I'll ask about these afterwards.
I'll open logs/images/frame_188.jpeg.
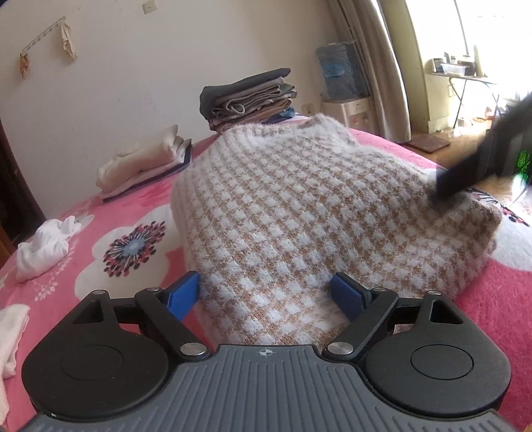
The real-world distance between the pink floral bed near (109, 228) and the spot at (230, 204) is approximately 15 inches.
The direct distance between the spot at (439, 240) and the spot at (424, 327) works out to 4 inches.
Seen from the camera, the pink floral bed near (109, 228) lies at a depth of 17 inches.
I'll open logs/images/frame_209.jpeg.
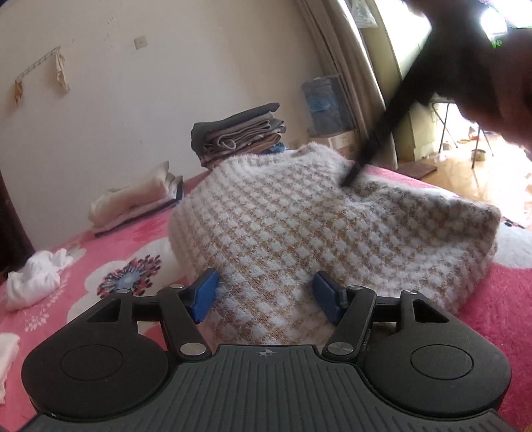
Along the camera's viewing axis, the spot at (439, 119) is 57 inches out.
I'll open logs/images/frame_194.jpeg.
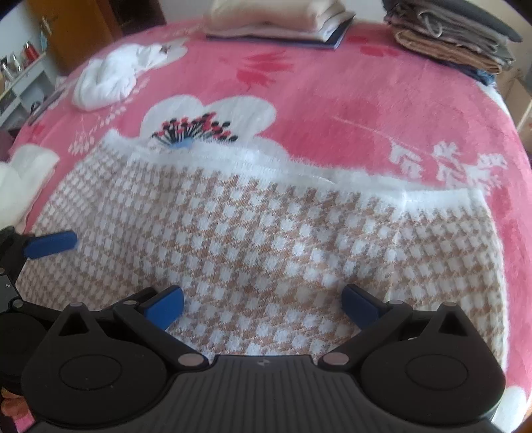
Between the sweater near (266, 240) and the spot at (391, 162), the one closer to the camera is the sweater near (266, 240).
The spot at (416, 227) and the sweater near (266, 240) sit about 4 inches from each other.
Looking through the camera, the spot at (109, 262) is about 6 inches away.
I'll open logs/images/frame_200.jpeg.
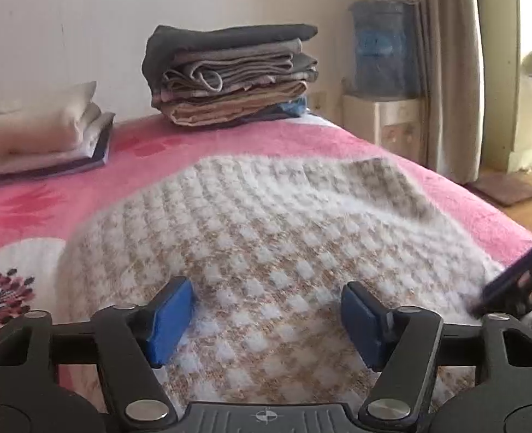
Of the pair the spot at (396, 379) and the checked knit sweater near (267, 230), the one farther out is the checked knit sweater near (267, 230).
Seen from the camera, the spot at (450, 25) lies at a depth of 50 inches.
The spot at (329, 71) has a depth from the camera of 62 inches.
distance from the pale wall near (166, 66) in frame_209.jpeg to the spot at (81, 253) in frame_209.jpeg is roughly 51 inches
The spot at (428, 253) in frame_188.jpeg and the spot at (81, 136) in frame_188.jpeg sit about 72 inches from each other.
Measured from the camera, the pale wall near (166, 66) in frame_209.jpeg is 49 inches away.
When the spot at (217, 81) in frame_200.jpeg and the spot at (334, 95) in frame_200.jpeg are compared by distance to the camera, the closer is the spot at (217, 81) in frame_200.jpeg.
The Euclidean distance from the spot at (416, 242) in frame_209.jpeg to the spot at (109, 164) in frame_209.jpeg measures 66 inches.
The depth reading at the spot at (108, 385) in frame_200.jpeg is 3 inches.
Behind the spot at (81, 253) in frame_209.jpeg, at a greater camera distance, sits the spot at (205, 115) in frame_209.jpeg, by 37 inches.
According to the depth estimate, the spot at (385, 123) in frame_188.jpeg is 55 inches from the camera.
